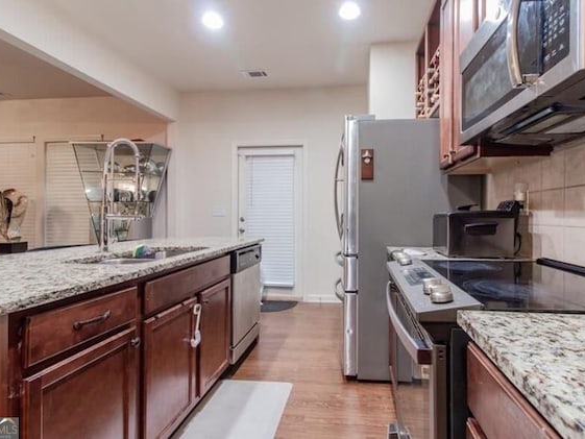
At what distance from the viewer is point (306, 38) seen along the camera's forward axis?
12.3 ft

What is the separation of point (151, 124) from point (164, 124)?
0.59 feet

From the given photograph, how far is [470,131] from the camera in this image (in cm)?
166

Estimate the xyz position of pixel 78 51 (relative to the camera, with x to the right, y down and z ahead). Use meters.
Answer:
(-1.80, -1.41, 3.41)

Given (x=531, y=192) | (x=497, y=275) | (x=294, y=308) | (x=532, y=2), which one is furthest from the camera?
(x=294, y=308)

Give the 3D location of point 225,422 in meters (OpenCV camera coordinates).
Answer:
(-0.35, 1.06, 2.12)

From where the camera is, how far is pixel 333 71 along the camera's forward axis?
4584 millimetres

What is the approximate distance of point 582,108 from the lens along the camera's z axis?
3.78 feet

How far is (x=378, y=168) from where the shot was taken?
2.58 m

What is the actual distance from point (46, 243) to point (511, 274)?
588cm

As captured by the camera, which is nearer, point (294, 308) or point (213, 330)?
point (213, 330)

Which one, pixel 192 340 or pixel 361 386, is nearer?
pixel 192 340

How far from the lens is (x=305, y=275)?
5.18 metres

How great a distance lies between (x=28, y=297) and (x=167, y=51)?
3615mm

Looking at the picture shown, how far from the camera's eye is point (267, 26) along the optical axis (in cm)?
352

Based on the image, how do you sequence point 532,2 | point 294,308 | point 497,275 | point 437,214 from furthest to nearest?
point 294,308 > point 437,214 > point 497,275 > point 532,2

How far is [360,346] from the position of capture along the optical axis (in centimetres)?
259

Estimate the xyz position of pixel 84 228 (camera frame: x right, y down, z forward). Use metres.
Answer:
(-2.85, 0.13, 5.55)

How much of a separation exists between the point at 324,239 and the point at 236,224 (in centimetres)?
117

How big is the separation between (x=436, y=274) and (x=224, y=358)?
160 centimetres

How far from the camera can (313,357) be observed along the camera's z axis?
3.10 m

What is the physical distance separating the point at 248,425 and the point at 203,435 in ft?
0.76
